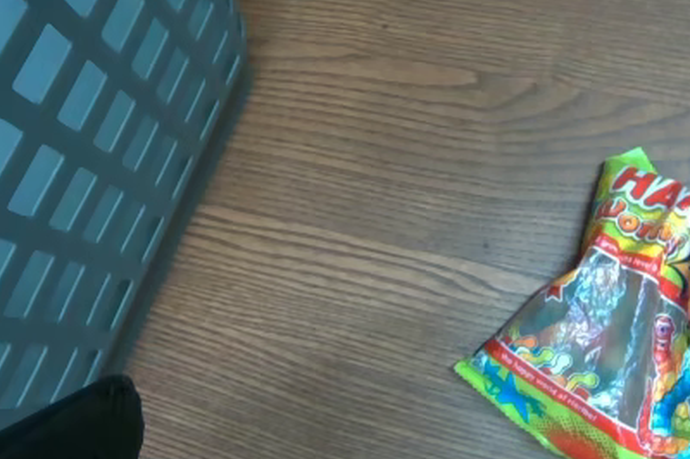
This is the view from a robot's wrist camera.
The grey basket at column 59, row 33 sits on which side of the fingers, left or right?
left
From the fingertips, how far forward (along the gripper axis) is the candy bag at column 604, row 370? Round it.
14cm
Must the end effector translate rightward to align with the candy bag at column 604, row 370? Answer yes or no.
yes
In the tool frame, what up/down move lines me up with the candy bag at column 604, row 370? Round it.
down: 11cm
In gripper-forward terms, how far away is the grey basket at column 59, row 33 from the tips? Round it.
13cm
